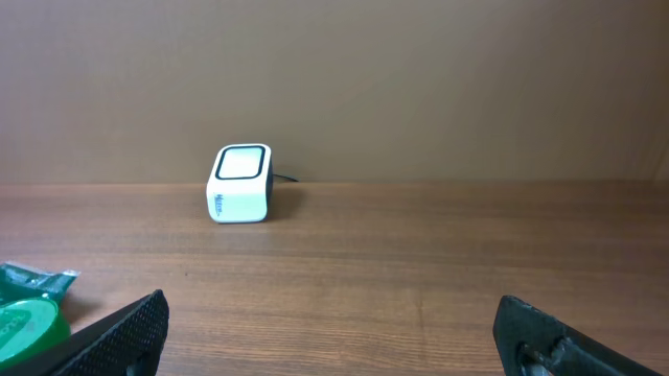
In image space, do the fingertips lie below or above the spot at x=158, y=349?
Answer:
Above
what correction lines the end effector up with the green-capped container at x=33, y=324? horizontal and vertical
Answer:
Left by 21.1 cm, down by 11.6 cm
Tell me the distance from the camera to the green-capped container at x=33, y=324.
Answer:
23.7 cm
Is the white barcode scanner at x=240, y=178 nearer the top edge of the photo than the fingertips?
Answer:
Yes
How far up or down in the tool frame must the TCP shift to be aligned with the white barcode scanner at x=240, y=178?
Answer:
Down by 13.0 cm
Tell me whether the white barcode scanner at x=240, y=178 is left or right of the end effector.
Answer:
Left
